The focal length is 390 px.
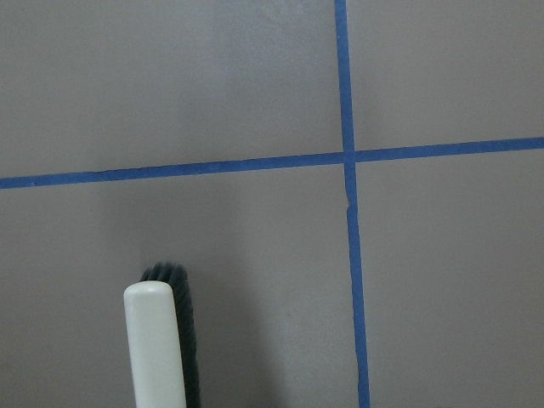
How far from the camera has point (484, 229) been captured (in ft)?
1.14

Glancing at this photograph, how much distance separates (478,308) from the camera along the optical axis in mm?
350

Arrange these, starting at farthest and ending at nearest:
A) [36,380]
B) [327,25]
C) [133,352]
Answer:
[36,380] → [327,25] → [133,352]

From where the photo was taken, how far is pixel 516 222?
13.59 inches

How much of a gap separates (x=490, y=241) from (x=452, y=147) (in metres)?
0.09

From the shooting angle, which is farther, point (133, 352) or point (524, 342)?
point (524, 342)

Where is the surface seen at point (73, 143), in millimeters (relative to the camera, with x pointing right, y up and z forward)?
(-181, 54, 355)

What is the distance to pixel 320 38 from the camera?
0.34 m

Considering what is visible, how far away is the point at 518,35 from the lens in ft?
1.11

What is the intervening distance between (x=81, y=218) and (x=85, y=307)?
0.271ft

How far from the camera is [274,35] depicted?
1.132ft

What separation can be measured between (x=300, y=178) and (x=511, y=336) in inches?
9.25

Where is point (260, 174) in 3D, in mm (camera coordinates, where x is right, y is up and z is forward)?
(-11, 25, 351)

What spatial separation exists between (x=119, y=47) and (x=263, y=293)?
0.26 metres

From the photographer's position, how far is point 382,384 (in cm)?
35.6

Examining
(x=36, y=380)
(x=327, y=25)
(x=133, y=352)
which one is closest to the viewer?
(x=133, y=352)

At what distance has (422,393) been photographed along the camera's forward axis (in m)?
0.35

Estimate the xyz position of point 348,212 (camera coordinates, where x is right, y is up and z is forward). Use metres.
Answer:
(0.067, -0.008, 0.350)

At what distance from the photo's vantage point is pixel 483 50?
339 millimetres

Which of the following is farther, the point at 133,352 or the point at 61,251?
the point at 61,251

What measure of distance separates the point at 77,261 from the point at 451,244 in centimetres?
33.8

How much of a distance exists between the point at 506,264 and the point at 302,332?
19.1 cm

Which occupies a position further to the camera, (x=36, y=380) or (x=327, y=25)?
(x=36, y=380)
